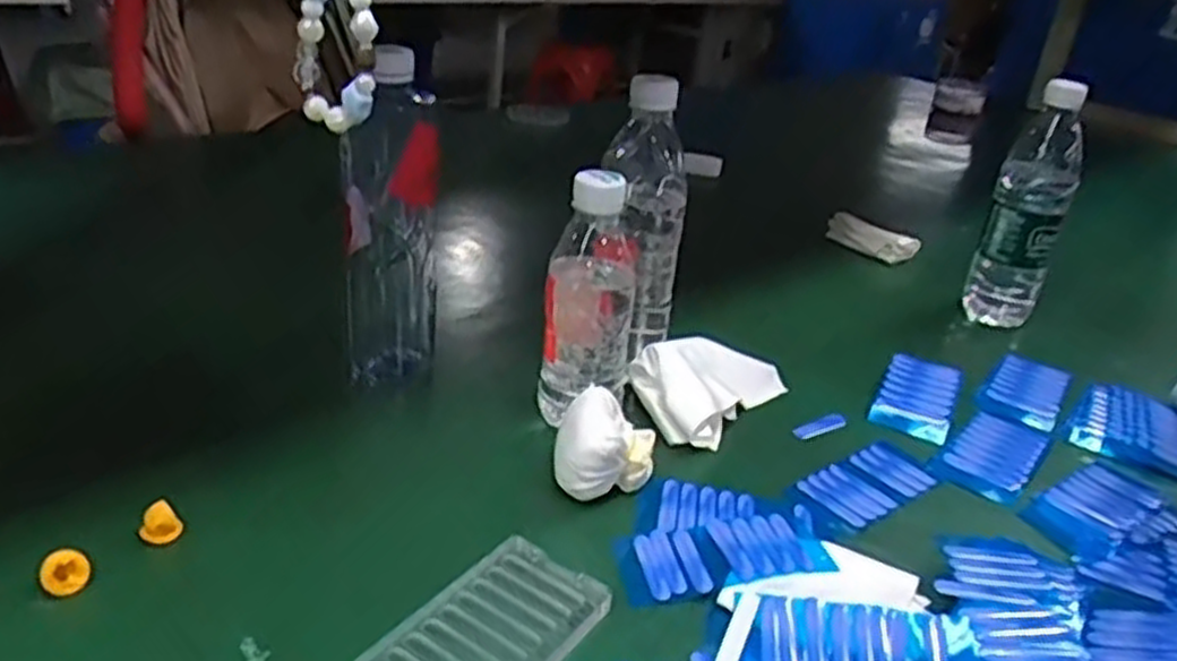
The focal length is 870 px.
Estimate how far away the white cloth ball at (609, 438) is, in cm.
54.0
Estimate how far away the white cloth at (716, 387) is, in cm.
65.0
